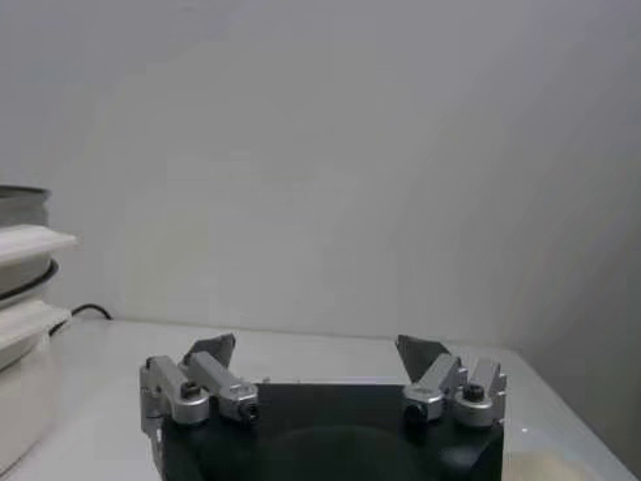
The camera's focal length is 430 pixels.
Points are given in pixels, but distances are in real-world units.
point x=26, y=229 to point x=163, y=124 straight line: 34.5 centimetres
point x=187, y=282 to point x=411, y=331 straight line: 34.5 centimetres
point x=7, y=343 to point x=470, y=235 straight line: 53.6 centimetres
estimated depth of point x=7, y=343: 27.1 centimetres
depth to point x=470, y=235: 60.2 centimetres
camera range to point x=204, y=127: 60.8 centimetres
